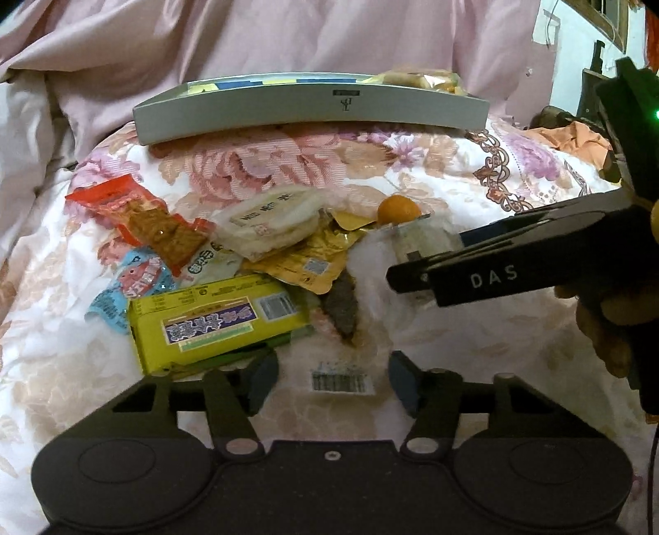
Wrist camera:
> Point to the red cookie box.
No red cookie box in this image
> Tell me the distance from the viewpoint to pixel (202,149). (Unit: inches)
9.6
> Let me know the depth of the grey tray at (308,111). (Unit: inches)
9.0
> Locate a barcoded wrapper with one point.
(342,380)
